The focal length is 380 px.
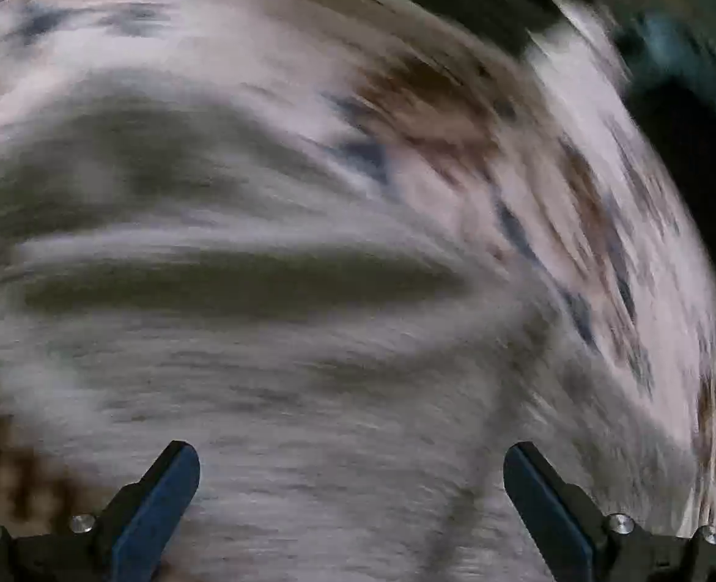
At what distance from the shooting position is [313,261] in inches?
8.85

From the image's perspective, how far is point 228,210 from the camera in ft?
0.72

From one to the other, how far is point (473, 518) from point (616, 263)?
0.34 meters

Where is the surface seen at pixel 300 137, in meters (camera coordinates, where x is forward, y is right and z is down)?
(0.254, -0.040, -0.111)

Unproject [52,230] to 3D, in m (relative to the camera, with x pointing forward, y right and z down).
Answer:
(0.166, -0.178, -0.042)

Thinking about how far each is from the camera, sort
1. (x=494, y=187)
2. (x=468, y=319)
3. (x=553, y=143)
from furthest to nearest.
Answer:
(x=553, y=143), (x=494, y=187), (x=468, y=319)

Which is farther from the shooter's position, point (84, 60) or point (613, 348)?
point (613, 348)

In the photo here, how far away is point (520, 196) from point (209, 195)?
266 mm

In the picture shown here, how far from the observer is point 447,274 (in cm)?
26.3

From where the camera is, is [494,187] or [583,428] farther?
[494,187]

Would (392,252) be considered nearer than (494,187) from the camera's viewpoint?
Yes

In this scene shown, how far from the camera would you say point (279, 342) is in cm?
19.3

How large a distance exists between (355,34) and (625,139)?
0.50 m

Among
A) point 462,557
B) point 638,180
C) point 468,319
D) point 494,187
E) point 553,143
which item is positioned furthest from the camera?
point 638,180

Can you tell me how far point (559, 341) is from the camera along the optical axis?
0.943 ft

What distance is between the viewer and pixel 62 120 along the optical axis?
0.19 metres

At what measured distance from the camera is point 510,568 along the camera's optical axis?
193mm

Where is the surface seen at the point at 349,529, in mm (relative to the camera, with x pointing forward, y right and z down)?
(165, -4, 121)

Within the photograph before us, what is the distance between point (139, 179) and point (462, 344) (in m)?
0.24

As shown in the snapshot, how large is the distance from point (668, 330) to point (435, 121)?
0.41 meters

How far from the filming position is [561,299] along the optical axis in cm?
30.4

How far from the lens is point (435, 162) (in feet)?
0.96

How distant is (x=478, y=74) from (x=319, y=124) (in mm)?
237
